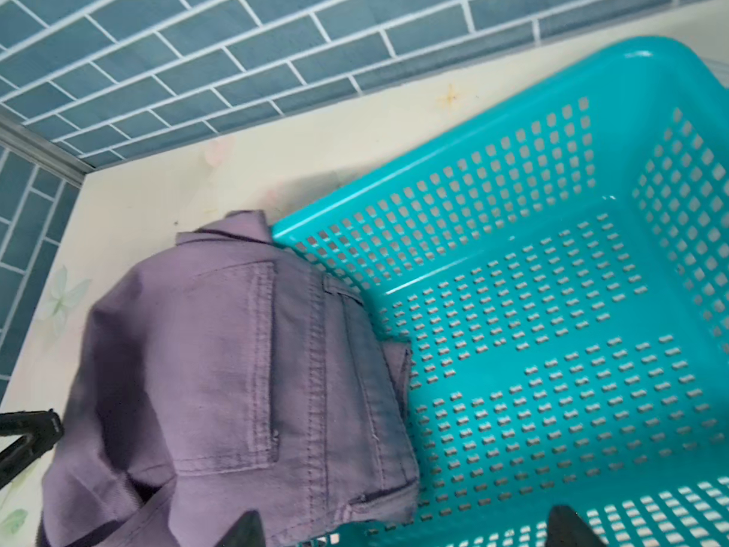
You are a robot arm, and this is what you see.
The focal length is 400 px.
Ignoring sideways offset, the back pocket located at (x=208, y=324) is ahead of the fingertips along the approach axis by 166mm.
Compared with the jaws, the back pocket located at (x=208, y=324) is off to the left.
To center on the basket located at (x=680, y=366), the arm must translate right.
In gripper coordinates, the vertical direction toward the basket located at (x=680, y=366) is down.
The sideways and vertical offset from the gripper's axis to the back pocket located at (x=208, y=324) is 124mm to the left and 50mm down.
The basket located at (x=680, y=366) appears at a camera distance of 264mm.
